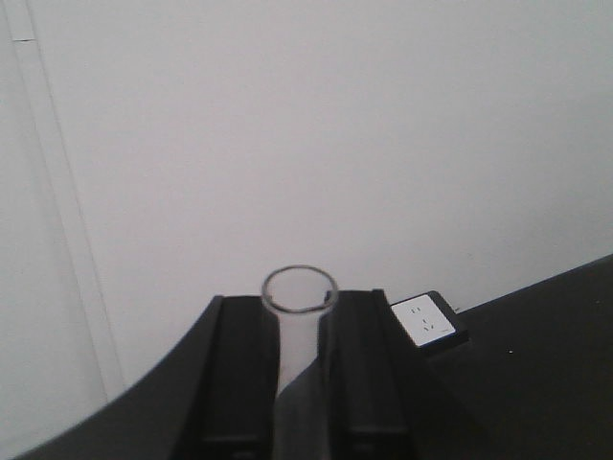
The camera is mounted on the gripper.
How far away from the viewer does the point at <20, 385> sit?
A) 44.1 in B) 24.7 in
B
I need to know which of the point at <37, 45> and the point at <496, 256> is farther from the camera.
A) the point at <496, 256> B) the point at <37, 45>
A
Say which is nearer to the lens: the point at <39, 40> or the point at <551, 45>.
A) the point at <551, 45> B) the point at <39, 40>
B
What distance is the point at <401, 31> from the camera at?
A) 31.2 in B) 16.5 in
A
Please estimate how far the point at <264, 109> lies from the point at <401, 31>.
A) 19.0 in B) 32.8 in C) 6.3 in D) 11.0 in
D
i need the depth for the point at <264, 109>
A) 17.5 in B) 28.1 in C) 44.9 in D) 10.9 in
B
